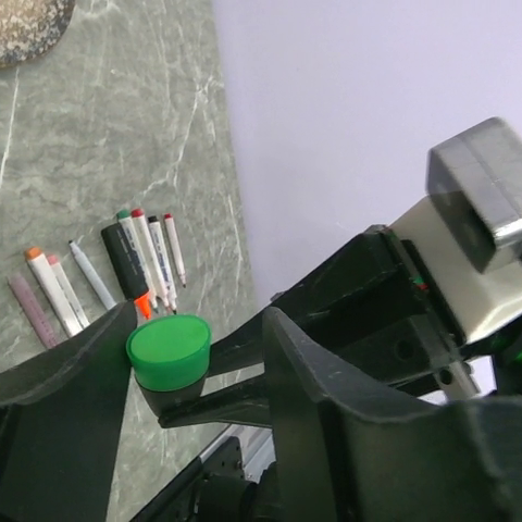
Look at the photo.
The depth of the white pen at pixel (x=82, y=260) is 14 inches.
The distance separating the green pen cap at pixel (x=166, y=348) from the fingertips is 1 inch.
The white pen at pixel (x=82, y=260) lies to the gripper's left.
